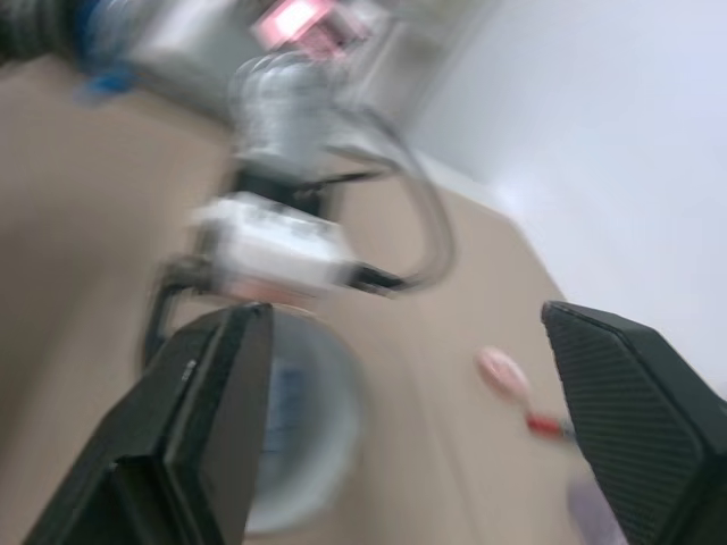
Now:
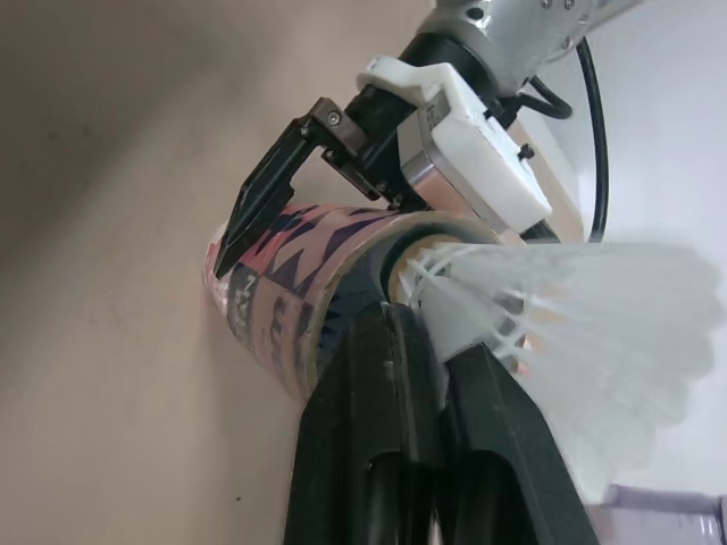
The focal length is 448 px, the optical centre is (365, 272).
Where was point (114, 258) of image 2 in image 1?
[66, 430]
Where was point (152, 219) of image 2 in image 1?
[96, 383]
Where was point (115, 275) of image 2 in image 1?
[71, 444]
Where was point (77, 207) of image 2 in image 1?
[22, 398]
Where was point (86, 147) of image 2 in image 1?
[19, 345]
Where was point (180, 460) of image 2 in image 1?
out of view
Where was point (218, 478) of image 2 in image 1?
out of view
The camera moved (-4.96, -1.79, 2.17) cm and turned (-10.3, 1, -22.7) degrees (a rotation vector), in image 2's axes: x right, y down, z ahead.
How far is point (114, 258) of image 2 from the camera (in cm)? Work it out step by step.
Match in image 1: (66, 430)
Lens distortion: small
With the camera's turn undone = (66, 430) rotated by (10.3, -1, 22.7) degrees = (39, 222)
Parallax in x = 39 - 114 = -75 px
Pixels from centre = 39 - 365 = -326 px
Depth = (focal length * move right - pixels from centre * move ahead) / parallax = (448 * (-4.96) - (-326) * 2.17) / (-75) = (-2222.08 - (-707.42)) / (-75) = -1514.66 / (-75) = 20.2 cm
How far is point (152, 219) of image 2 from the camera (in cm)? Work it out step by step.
Match in image 1: (96, 383)
Lens distortion: small
With the camera's turn undone = (96, 383) rotated by (10.3, -1, 22.7) degrees = (81, 190)
Parallax in x = 81 - 152 = -71 px
Pixels from centre = 81 - 365 = -284 px
Depth = (focal length * move right - pixels from centre * move ahead) / parallax = (448 * (-4.96) - (-284) * 2.17) / (-71) = (-2222.08 - (-616.28)) / (-71) = -1605.8 / (-71) = 22.6 cm
